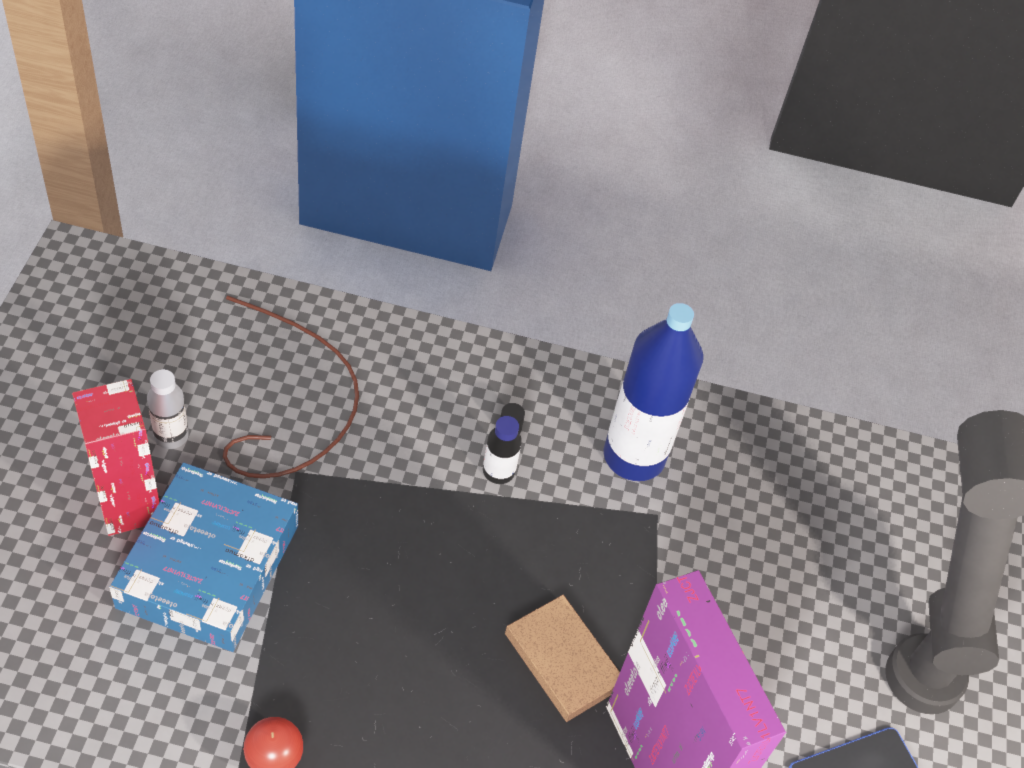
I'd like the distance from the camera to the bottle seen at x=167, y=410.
approx. 1.77 m
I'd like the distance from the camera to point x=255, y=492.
approx. 1.75 m
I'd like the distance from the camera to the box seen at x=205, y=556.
approx. 1.69 m
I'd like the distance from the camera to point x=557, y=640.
approx. 1.71 m
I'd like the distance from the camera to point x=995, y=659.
approx. 1.61 m
